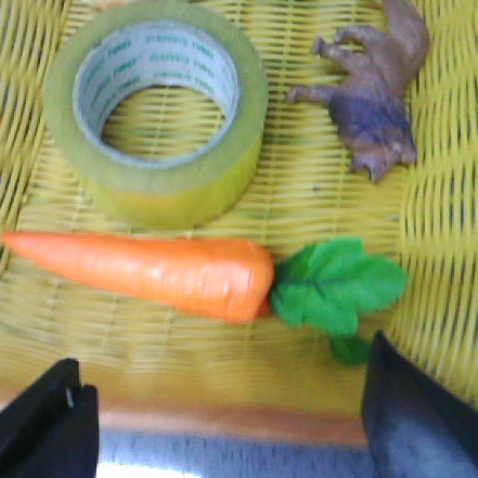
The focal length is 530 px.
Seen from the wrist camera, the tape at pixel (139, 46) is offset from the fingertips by 1.8 inches to the left.
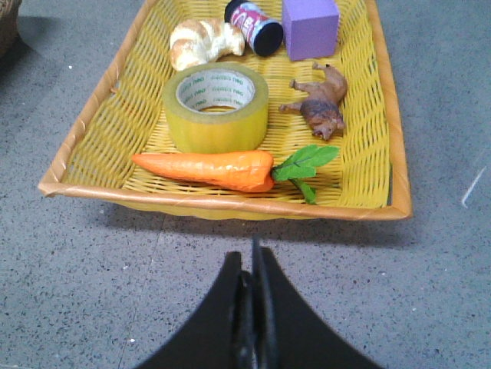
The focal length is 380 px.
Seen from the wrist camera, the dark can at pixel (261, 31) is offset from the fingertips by 0.7 inches to the right.
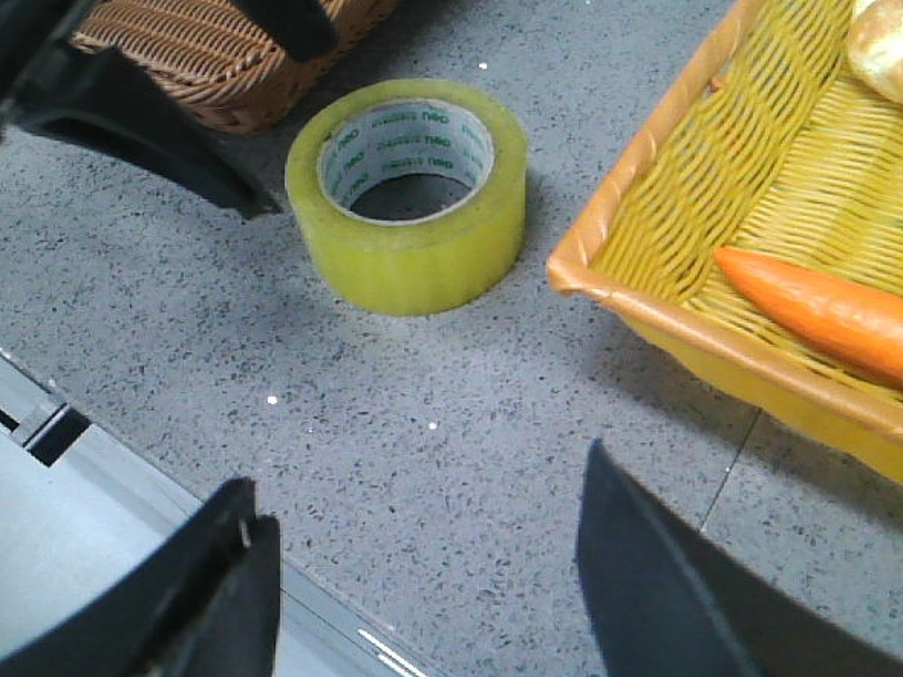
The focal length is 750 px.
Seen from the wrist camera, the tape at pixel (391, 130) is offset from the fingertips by 0.5 inches to the left.
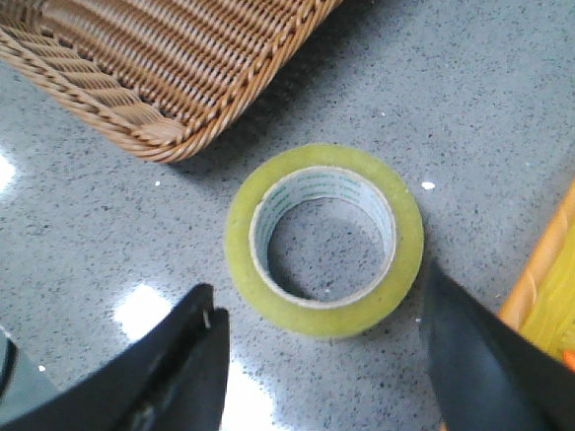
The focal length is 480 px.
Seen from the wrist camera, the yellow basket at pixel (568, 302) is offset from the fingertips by 5.2 inches to the right.
